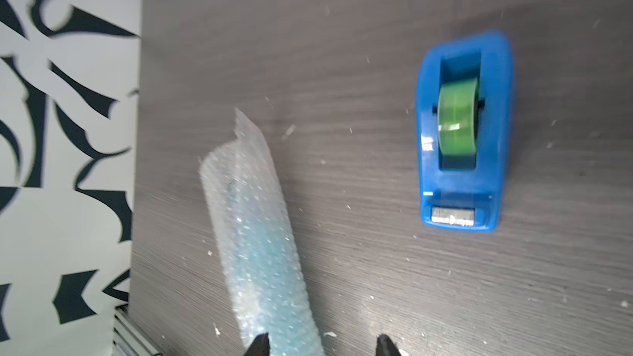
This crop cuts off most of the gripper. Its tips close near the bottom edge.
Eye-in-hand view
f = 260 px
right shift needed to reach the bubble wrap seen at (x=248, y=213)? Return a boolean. false
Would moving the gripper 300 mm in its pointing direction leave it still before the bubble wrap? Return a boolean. false
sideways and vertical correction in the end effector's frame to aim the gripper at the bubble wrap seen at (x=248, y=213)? 77 mm left, 35 mm down
